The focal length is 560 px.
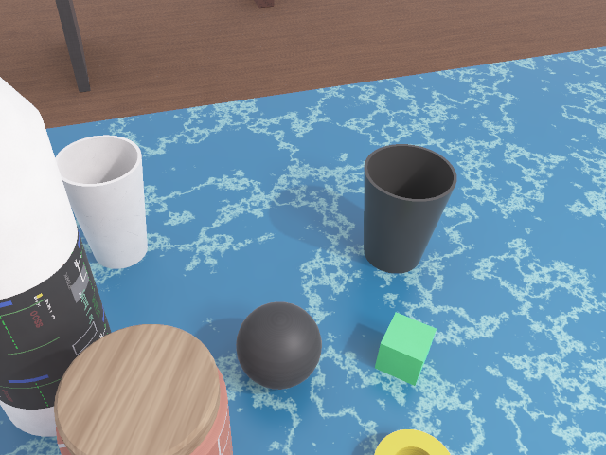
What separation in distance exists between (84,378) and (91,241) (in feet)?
0.802

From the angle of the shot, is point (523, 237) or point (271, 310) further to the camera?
point (523, 237)

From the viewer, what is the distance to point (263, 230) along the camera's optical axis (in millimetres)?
575

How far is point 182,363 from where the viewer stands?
29.1 cm

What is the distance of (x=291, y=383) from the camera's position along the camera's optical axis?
0.415 m

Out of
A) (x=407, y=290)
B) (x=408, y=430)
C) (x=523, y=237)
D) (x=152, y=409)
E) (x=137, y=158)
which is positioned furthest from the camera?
(x=523, y=237)

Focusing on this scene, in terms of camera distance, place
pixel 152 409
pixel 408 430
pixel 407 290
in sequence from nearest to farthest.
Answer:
pixel 152 409, pixel 408 430, pixel 407 290

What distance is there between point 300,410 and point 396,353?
0.285 feet

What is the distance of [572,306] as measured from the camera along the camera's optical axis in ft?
1.708

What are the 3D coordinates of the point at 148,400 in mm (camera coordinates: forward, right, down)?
(275, -76, 85)

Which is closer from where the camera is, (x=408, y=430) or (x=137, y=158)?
(x=408, y=430)

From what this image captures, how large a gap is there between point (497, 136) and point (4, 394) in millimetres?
613

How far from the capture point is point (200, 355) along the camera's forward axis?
295 mm

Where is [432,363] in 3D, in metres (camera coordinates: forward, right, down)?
(0.469, 0.108, 0.114)

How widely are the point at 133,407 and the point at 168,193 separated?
366 millimetres

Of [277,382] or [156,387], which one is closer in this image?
[156,387]

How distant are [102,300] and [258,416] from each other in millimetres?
182

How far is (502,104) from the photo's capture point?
77.9 centimetres

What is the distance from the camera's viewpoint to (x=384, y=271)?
0.541 meters

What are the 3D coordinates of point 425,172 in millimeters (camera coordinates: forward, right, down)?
(525, 115, -52)

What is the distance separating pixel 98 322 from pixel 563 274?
0.431 meters

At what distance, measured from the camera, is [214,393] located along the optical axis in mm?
280

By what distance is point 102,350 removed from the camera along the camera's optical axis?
0.295 metres
